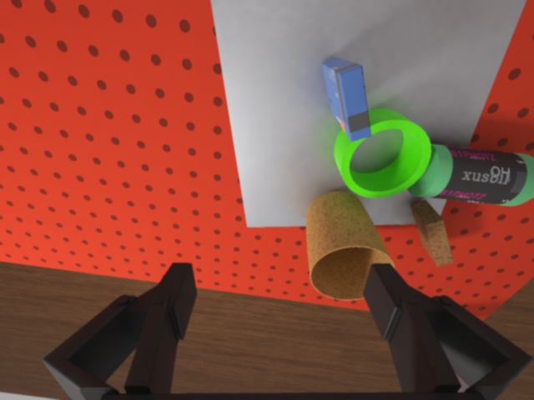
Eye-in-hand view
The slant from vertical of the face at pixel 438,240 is 90°.
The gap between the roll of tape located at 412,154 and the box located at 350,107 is 0.7 inches.
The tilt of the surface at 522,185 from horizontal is 15°.
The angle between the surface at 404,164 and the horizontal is 90°.
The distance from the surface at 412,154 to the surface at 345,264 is 6.7 inches.
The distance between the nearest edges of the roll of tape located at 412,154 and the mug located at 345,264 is 0.9 inches.
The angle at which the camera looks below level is 56°.
